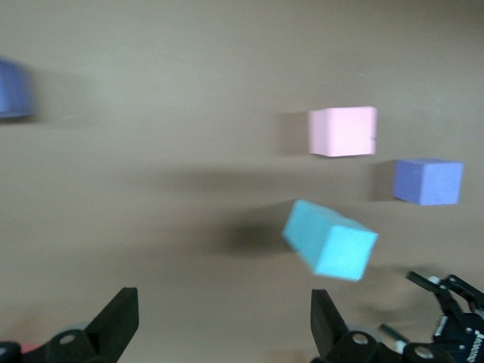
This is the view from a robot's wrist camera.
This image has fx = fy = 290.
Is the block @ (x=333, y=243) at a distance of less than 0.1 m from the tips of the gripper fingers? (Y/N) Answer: N
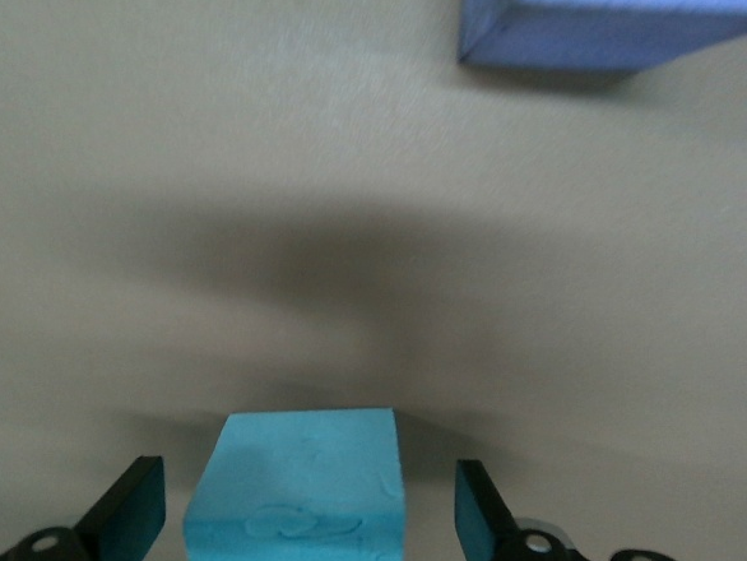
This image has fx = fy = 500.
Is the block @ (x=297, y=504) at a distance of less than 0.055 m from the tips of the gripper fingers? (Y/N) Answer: Y
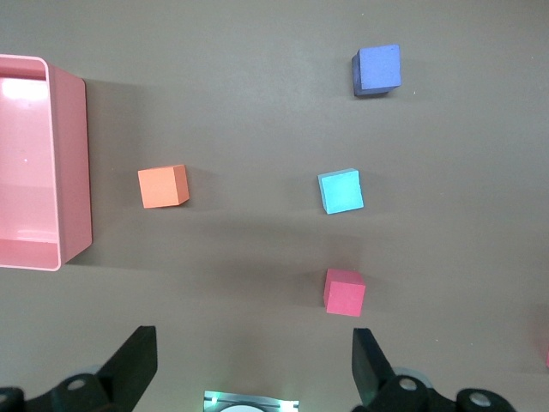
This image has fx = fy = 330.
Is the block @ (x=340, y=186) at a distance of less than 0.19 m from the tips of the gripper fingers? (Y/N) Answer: N
